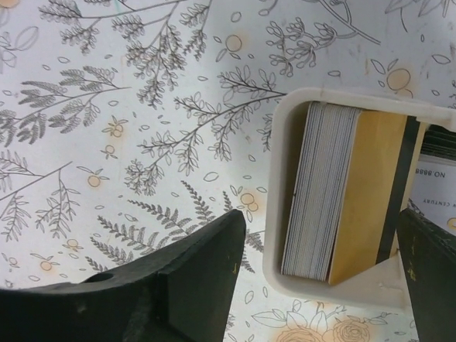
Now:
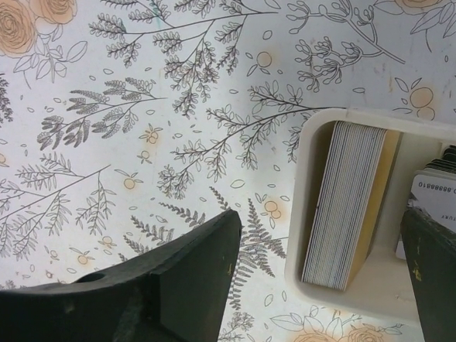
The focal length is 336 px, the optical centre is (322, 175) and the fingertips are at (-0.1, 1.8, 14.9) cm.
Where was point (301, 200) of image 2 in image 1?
[277, 189]
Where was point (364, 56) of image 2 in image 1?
[338, 37]
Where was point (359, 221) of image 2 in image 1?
[339, 208]
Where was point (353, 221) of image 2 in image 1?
[333, 209]
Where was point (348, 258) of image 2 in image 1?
[328, 247]
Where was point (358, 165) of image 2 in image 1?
[335, 149]
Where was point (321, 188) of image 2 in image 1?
[297, 176]
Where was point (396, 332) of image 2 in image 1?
[382, 322]
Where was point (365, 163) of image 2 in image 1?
[342, 147]
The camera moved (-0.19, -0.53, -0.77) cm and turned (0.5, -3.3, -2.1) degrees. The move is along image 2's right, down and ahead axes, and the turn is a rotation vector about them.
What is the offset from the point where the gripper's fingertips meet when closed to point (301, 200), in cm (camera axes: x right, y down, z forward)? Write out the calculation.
Match in image 1: (277, 189)
Lens distortion: small
With the camera's turn undone = (277, 189) rotated by (-0.5, 3.3, 2.1) degrees = (296, 191)
Shift in y = 191 - 200 = -9 px, too small to triangulate
Depth ~ 15.4 cm
Right of the camera = (x - centre x) * depth / focal length = (301 - 322) * 15.4 / 336 = -1.0 cm
Down from the camera = (y - centre y) * depth / focal length = (200 - 175) * 15.4 / 336 = 1.1 cm
From the fingertips = (right, down, depth) - fingertips = (-1.0, 1.1, 15.4) - (-0.1, 1.8, 14.9) = (-0.9, -0.7, 0.5) cm
Is that point where the fingertips would close? maybe
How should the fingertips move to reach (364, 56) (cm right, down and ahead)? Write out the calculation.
Match in image 1: (338, 37)
Lens distortion: small
With the camera's turn undone = (338, 37) rotated by (-0.5, 3.3, 2.1) degrees = (362, 41)
Shift in y = 41 - 56 = -15 px
Pixels from centre = 41 - 175 = -134 px
Depth = (focal length * move down - pixels from centre * move ahead) / shift = (336 * (-0.53) - (-134) * (-0.77)) / (-15) = (-178.08 - 103.18) / (-15) = -281.26 / (-15) = 18.8 cm
Right of the camera = (x - centre x) * depth / focal length = (364 - 322) * 18.8 / 336 = 2.4 cm
Down from the camera = (y - centre y) * depth / focal length = (56 - 175) * 18.8 / 336 = -6.7 cm
From the fingertips = (right, down, depth) - fingertips = (2.4, -6.7, 18.8) - (-0.1, 1.8, 14.9) = (2.5, -8.5, 3.9) cm
Is that point where the fingertips would close? no
